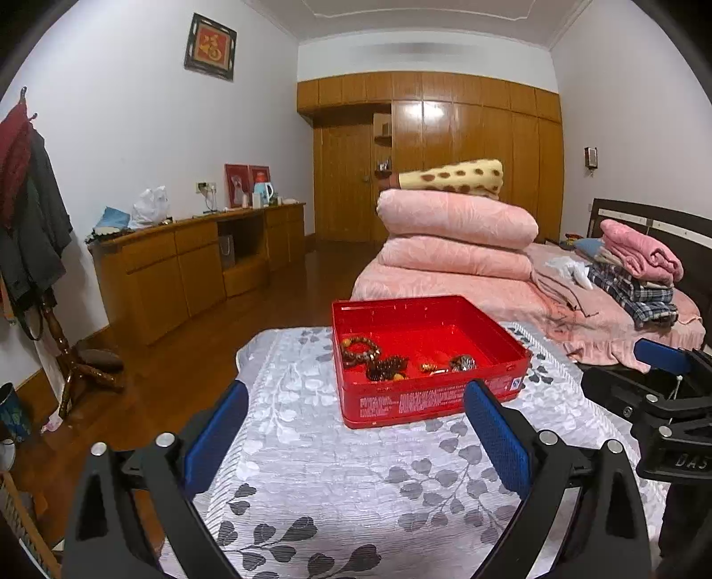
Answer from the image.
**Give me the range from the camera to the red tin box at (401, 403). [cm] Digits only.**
28.1

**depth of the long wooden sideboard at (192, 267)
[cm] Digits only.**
145.7

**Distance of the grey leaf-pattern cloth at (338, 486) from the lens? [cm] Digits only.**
21.7

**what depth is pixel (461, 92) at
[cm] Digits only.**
245.5

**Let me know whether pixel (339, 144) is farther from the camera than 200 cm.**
yes

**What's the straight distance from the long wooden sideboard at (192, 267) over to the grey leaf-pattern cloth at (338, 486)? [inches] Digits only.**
64.4

